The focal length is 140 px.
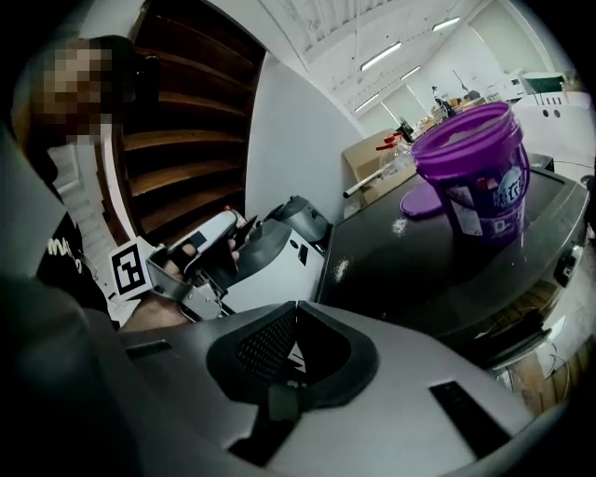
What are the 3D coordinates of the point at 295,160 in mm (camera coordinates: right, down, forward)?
(-30, -776, 1390)

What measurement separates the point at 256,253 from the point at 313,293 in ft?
0.896

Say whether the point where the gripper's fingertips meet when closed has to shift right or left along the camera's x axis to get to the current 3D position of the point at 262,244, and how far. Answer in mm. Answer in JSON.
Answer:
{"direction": "left", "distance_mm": 130}

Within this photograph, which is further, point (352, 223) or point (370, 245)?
point (352, 223)

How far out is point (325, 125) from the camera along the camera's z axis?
1.165m

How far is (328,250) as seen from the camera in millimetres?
515

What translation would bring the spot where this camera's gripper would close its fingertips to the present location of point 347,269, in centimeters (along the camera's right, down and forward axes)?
(13.3, 3.8, 23.7)

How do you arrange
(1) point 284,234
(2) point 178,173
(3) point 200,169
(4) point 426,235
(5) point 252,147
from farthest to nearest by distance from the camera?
(5) point 252,147, (3) point 200,169, (2) point 178,173, (1) point 284,234, (4) point 426,235

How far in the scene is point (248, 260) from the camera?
1.553ft

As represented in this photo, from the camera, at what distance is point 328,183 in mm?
1442

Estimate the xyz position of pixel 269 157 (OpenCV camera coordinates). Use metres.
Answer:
(-0.317, -0.835, 1.418)

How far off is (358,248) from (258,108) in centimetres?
167.6

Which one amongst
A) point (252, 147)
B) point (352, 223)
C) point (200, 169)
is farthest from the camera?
point (252, 147)

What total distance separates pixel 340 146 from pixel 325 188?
46.0cm

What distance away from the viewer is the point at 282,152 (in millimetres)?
1366

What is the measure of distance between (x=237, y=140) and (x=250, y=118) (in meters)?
0.293

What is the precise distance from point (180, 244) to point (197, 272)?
6.7 cm

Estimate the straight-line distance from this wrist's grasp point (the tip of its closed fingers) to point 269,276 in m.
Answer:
0.391

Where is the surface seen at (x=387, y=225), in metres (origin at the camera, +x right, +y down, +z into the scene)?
(0.249, -0.023, 0.355)

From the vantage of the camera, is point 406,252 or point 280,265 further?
point 280,265

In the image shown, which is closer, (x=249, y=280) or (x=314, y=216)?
(x=249, y=280)

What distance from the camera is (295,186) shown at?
5.030ft

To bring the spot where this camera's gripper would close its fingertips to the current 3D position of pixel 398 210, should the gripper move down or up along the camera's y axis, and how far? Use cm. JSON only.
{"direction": "up", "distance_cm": 12.5}

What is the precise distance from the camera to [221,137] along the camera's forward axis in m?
1.036

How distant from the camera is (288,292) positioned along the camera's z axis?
49.0 centimetres

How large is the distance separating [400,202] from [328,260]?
0.993ft

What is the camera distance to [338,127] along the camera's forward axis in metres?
1.150
